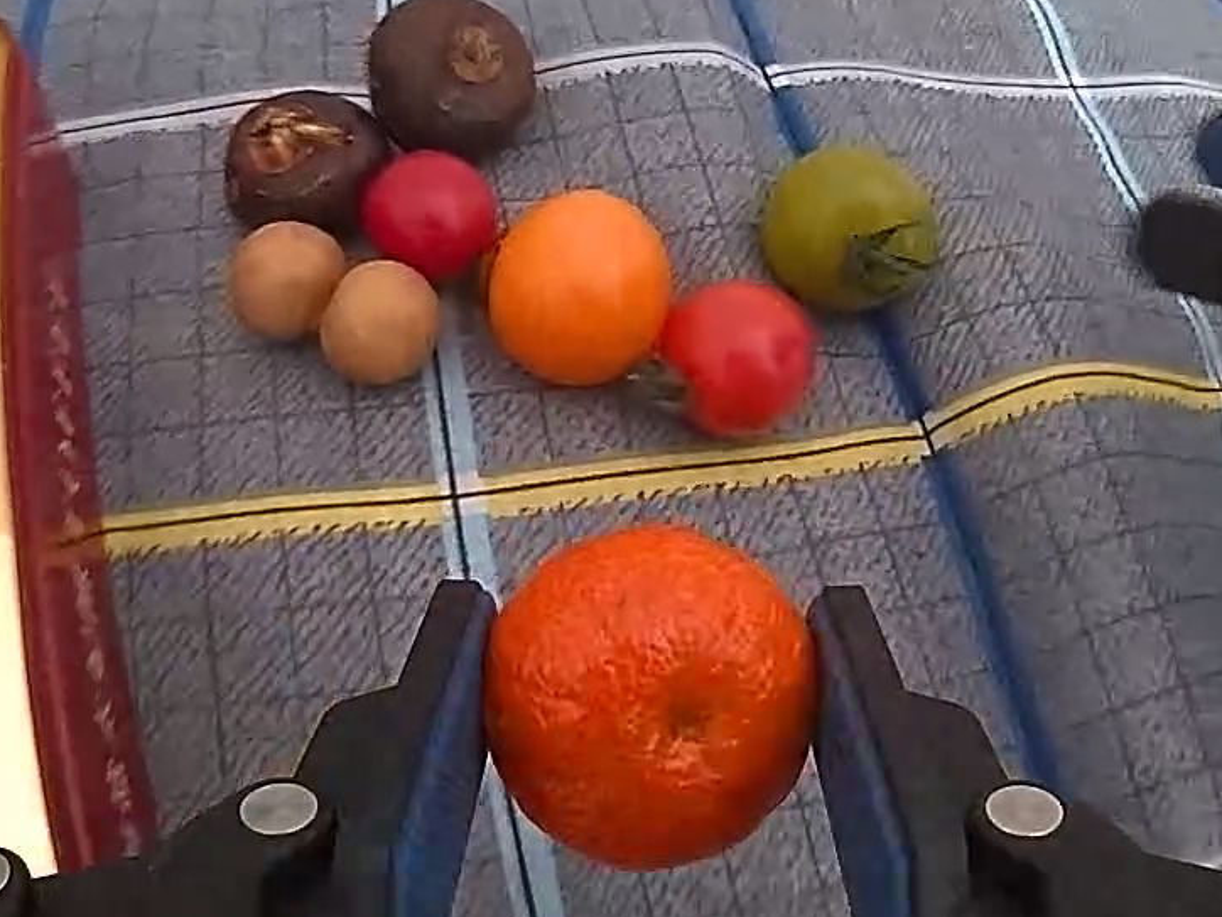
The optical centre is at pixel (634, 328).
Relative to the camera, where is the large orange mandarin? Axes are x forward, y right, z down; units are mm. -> (99, 1, 35)
